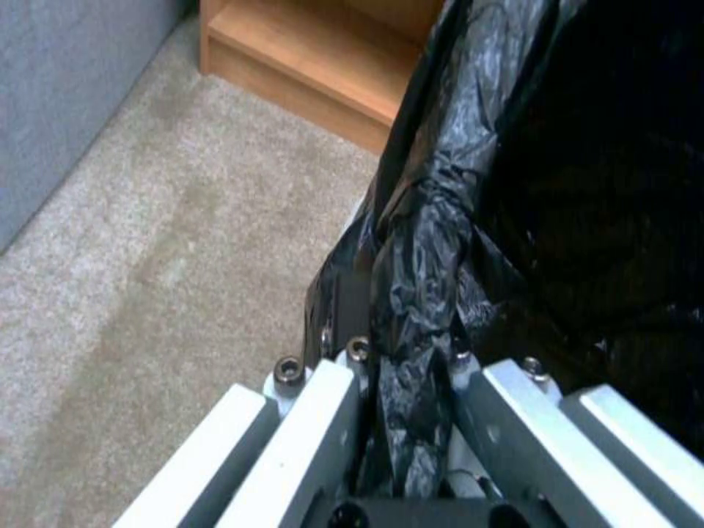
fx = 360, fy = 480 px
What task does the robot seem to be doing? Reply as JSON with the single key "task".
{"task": "handling a black plastic bag, perhaps a bin liner"}
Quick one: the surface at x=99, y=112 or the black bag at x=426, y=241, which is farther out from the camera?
the surface at x=99, y=112
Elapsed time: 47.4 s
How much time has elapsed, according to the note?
47.4 s
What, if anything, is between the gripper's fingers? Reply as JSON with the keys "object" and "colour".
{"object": "plastic bag", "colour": "black"}
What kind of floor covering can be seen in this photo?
Beige carpet
